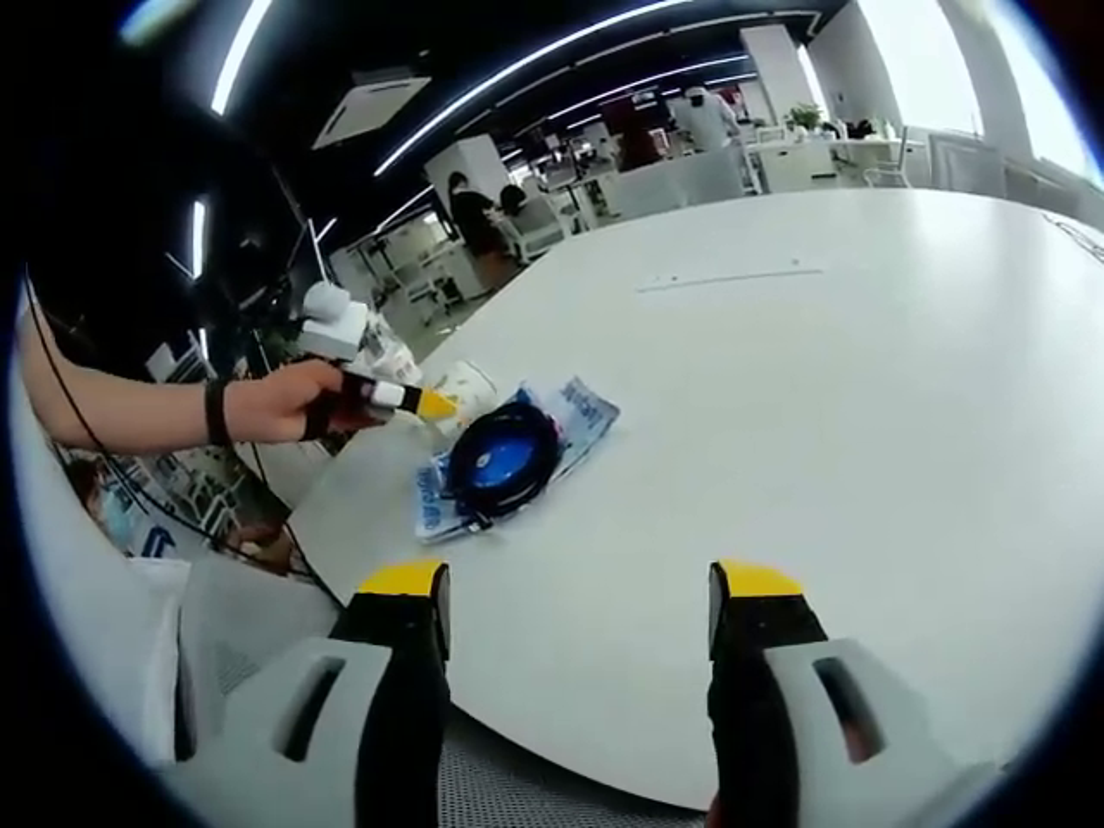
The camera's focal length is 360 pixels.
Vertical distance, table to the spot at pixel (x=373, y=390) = 13 cm
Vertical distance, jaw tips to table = 10 cm
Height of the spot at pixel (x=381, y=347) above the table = 13 cm
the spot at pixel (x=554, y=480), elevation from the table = 0 cm
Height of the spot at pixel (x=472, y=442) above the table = 3 cm
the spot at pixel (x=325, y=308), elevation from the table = 22 cm
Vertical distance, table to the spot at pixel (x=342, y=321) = 20 cm
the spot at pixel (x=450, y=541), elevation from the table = 0 cm
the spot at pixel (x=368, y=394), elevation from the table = 12 cm
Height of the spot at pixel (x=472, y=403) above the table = 4 cm
